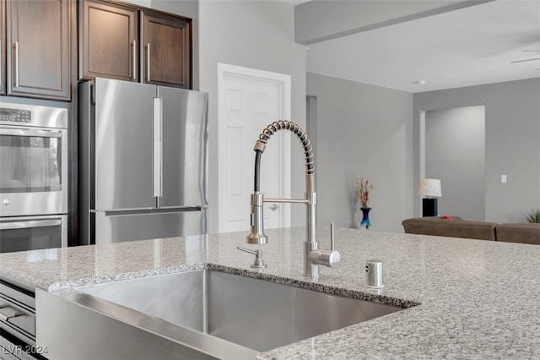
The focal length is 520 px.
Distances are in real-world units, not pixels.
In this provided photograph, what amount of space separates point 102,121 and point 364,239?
6.58ft

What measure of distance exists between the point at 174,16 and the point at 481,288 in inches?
134

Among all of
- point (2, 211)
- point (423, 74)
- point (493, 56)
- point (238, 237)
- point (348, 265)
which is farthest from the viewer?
point (423, 74)

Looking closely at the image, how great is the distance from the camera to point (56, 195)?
329 centimetres

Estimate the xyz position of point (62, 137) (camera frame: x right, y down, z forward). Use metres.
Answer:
(-1.34, -0.28, 3.33)

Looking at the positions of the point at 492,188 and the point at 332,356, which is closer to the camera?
the point at 332,356

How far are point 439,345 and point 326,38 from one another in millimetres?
4044

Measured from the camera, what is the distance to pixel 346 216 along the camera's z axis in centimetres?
772

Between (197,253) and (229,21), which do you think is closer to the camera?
(197,253)

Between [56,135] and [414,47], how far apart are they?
414 centimetres

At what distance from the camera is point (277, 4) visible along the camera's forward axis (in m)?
4.58

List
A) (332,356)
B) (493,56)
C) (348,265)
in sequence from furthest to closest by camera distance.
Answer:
(493,56)
(348,265)
(332,356)

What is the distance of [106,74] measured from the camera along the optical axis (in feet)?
11.7

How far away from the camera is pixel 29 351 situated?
134 centimetres

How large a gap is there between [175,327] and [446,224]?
382cm

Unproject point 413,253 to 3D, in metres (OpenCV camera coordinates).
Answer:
(0.49, 0.25, 1.74)

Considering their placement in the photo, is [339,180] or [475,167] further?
[475,167]

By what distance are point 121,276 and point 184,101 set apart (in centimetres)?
253

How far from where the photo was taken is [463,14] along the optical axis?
4.71m

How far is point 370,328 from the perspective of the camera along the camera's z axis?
2.87 feet

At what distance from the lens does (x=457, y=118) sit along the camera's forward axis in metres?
9.70

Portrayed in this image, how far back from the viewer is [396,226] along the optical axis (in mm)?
8547

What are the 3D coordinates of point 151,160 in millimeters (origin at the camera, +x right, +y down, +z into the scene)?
(-822, -138, 3576)
